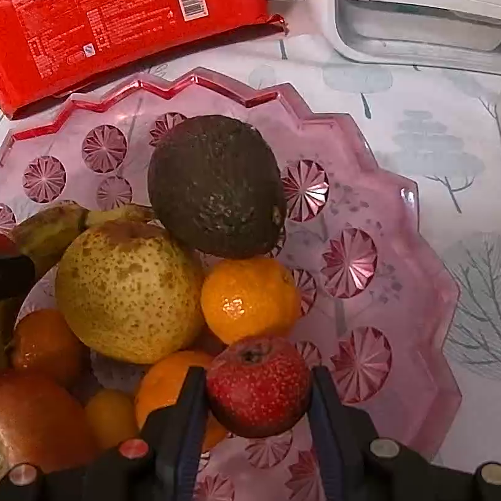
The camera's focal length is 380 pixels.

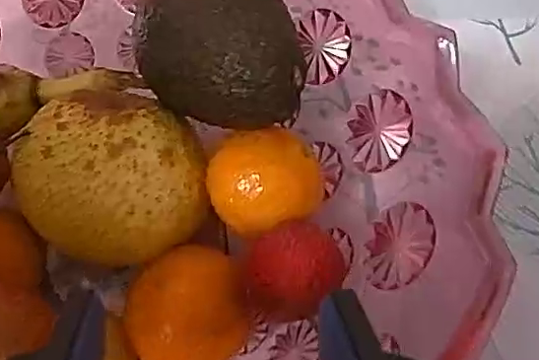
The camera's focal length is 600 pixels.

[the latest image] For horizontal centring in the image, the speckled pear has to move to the right.
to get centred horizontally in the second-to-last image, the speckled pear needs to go right.
